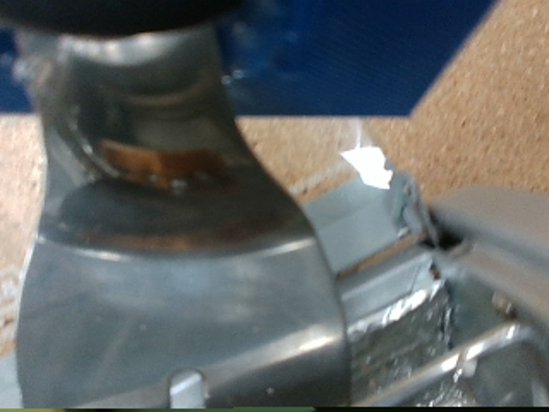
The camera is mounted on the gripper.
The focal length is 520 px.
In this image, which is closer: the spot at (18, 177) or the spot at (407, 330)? The spot at (407, 330)
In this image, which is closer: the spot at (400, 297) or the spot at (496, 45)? The spot at (400, 297)
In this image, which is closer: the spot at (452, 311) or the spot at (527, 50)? The spot at (452, 311)
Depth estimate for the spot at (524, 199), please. 5.1 inches
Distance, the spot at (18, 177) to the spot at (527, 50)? 8.7 inches
